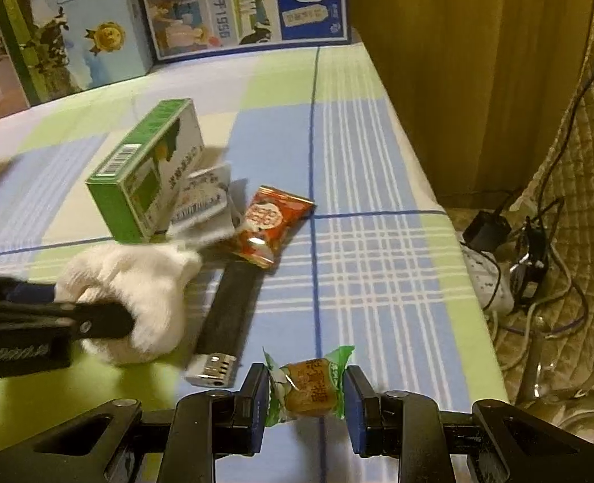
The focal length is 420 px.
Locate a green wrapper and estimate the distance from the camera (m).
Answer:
[306, 384], 0.137 m

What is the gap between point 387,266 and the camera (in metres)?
0.254

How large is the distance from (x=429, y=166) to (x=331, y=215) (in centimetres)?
58.4

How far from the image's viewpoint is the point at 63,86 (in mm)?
535

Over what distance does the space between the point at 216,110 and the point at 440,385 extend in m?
0.349

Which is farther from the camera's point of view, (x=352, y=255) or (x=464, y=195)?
(x=464, y=195)

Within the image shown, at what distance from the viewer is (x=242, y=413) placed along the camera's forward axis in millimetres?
93

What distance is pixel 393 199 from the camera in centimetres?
29.8

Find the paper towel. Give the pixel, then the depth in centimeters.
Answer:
[136, 295], 19.4 centimeters

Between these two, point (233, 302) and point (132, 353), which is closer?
point (132, 353)

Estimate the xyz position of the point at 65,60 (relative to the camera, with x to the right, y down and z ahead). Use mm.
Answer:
(-332, -265, 508)

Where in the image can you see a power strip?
(486, 282)

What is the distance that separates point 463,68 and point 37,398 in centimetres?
75.4

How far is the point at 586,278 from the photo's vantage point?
60.1cm

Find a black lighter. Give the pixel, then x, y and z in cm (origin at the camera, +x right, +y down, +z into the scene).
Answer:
(230,318), at (-3.7, 4.2, 23.1)

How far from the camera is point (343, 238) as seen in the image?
275 millimetres

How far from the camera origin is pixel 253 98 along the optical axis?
43.8cm

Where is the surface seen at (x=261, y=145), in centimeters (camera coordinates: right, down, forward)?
(-3.1, -8.4, 36.6)

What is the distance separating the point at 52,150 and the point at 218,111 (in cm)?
20.1

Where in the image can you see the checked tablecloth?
(363,250)

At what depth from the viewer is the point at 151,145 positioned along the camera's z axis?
0.284 m

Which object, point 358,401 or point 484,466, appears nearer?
point 484,466

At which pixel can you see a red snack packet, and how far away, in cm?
(269,224), 27.0 cm
